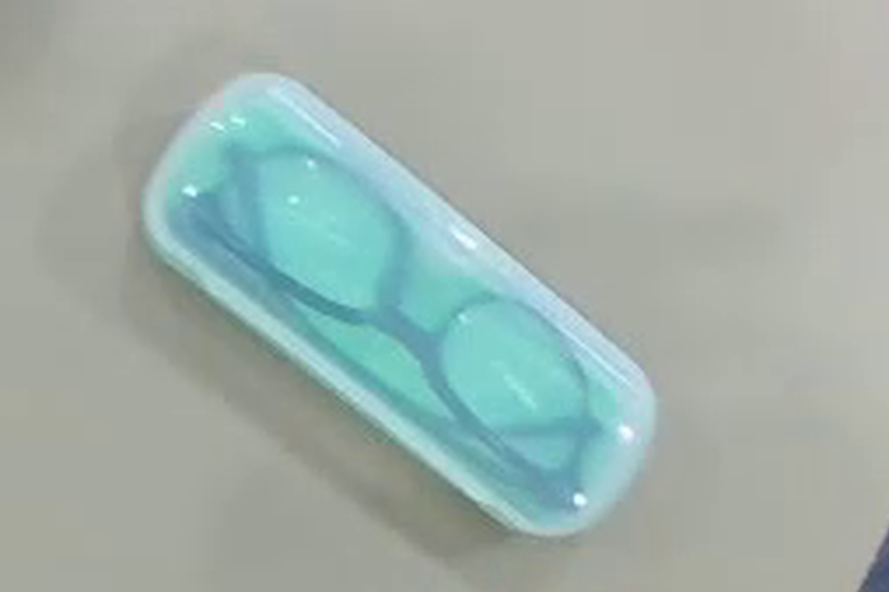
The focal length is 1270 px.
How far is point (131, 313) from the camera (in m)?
0.35
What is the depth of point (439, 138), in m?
0.37
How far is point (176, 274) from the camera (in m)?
0.35
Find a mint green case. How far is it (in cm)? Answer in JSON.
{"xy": [274, 208], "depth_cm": 33.5}
